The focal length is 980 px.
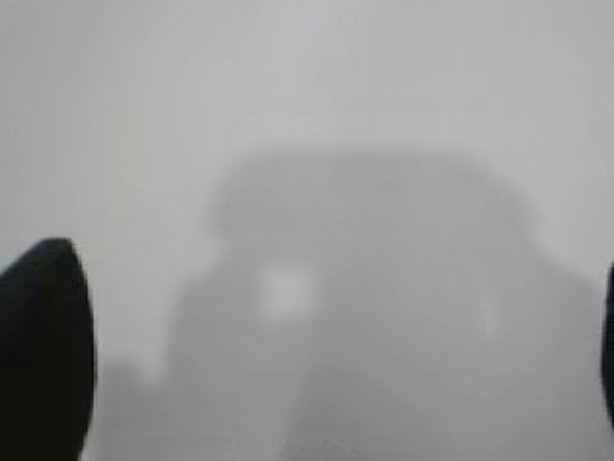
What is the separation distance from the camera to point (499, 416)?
25.2 cm

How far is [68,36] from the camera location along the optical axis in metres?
0.29

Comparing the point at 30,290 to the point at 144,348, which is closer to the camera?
the point at 30,290

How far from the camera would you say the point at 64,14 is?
29.2cm

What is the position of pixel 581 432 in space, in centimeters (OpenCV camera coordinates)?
(6.9, 5.0, 25.0)

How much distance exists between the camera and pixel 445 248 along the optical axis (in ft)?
0.87

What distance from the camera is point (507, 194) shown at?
0.882ft

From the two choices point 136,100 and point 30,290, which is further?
point 136,100

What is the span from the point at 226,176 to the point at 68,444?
0.541 ft

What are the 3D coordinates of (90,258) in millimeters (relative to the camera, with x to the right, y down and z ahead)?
(-58, 7, 270)

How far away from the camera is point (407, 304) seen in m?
0.26

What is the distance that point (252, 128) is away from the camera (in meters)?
0.28

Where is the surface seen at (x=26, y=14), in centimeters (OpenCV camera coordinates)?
(-8.4, -6.4, 29.3)

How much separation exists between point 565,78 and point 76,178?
14.2 cm

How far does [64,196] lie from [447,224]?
0.347ft

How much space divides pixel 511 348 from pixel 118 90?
13.2 cm

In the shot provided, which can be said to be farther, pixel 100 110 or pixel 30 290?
pixel 100 110

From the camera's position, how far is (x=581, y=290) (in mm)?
260

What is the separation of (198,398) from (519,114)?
0.12 m

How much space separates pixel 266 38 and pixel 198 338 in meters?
0.09

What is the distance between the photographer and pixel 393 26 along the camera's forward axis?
28.6 centimetres
